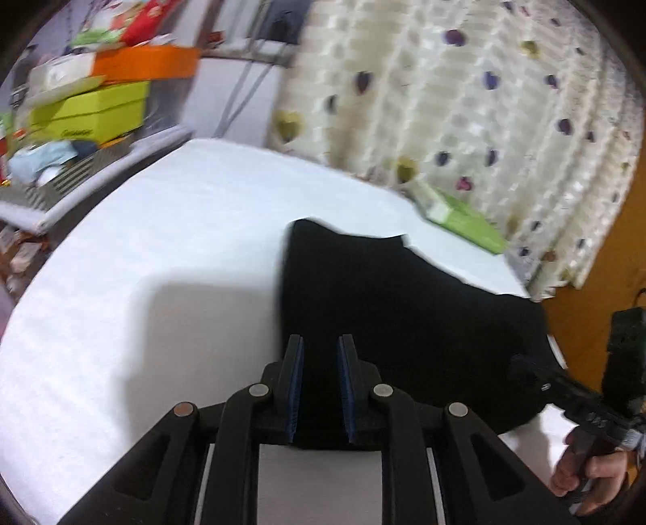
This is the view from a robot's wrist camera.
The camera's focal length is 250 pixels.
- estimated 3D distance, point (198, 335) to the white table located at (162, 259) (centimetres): 8
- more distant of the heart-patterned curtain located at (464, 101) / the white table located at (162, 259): heart-patterned curtain
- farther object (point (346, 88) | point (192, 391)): point (346, 88)
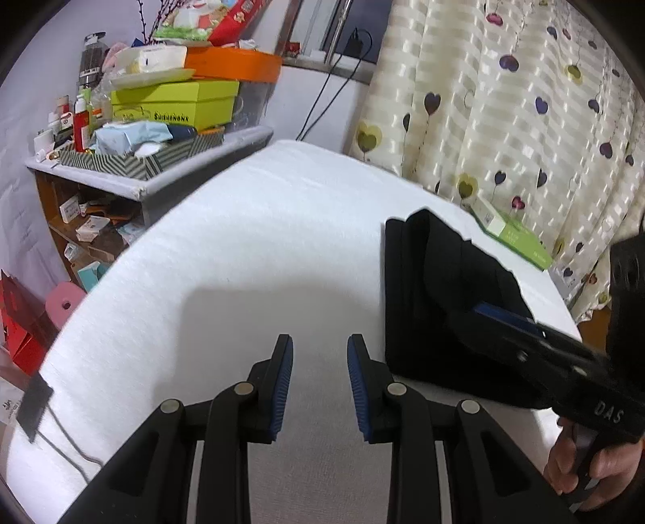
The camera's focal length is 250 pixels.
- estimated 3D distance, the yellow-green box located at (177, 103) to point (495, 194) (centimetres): 77
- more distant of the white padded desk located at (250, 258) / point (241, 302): white padded desk located at (250, 258)
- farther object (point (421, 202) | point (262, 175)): point (421, 202)
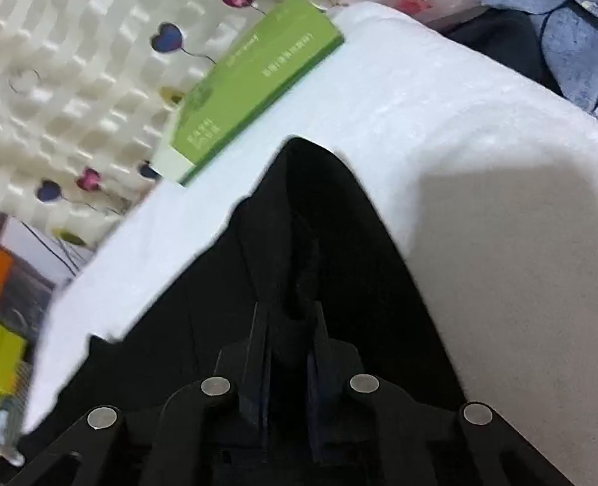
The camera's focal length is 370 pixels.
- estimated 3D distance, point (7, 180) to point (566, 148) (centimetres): 67
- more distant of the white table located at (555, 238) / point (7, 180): point (7, 180)
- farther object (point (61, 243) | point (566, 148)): point (61, 243)
